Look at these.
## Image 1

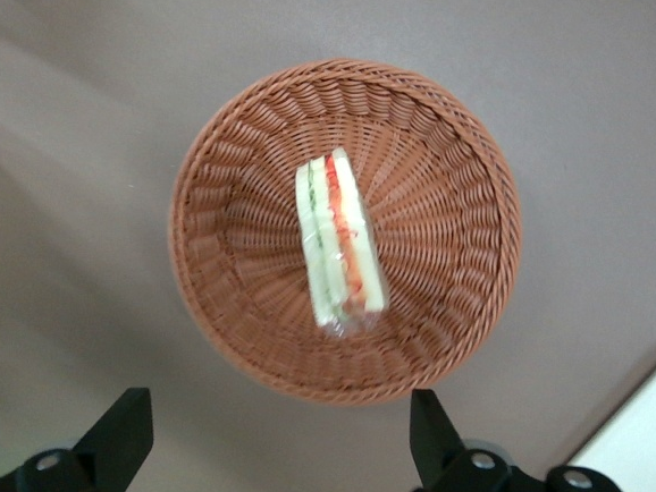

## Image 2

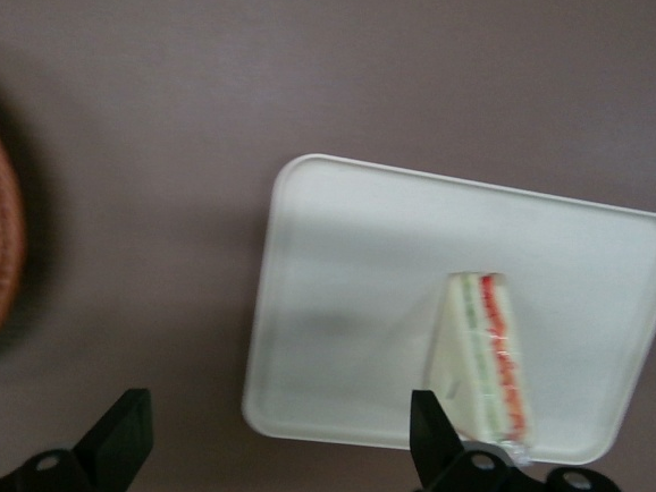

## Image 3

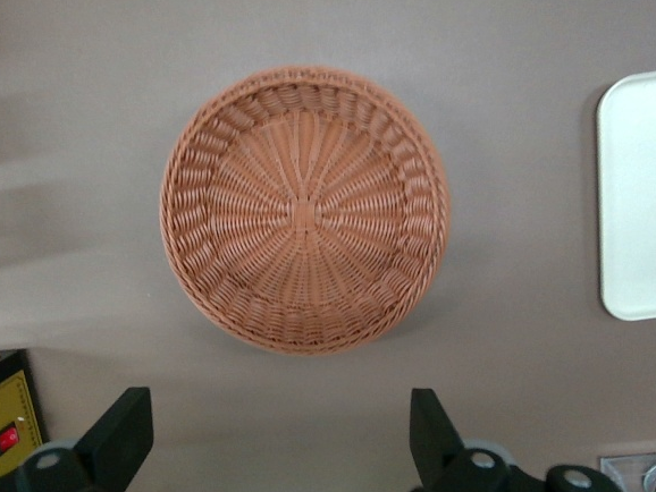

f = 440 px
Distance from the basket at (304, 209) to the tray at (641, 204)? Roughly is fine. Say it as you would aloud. thirty-seven centimetres
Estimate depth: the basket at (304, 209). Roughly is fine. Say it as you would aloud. forty-nine centimetres
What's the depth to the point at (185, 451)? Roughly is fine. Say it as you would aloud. fifty-six centimetres
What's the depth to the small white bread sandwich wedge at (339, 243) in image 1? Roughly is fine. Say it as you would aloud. thirty-two centimetres
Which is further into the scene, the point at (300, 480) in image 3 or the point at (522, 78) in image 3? the point at (300, 480) in image 3
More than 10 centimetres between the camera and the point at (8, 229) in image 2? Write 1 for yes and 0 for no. 1
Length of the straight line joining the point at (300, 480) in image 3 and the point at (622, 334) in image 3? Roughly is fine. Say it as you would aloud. forty-three centimetres
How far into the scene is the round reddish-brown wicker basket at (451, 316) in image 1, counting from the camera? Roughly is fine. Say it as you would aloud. thirty-nine centimetres
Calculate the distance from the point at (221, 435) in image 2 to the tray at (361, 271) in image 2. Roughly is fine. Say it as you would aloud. twenty-one centimetres
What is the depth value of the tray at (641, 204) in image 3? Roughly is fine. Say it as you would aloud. forty-nine centimetres
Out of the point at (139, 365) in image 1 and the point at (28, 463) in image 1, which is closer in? the point at (28, 463) in image 1
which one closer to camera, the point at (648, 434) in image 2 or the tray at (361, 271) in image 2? the tray at (361, 271) in image 2
